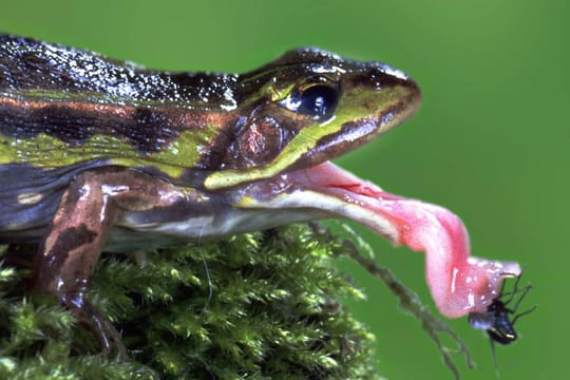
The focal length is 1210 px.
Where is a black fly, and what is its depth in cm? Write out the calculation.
Position in the image: (501, 317)
Edges: (495, 369), (520, 274)
Size in pixels = √((520 − 495)² + (369 − 274)²) = 98 px
Actual size ≈ 1.0 cm
Distance = focal length × actual size ÷ size in pixels = 1210 × 1.0 ÷ 98 = 12.3 cm
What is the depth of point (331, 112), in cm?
12.0
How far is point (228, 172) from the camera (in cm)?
11.9
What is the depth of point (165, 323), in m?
0.116
